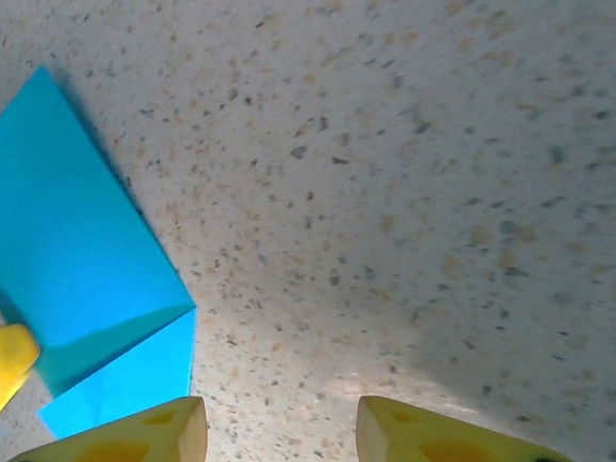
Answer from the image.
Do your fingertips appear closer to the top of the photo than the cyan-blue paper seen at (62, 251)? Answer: No.
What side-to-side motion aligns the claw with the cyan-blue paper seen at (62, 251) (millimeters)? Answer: Approximately 87 millimeters left.
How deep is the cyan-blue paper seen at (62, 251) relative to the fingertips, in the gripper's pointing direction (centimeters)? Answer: It's 8 centimeters.
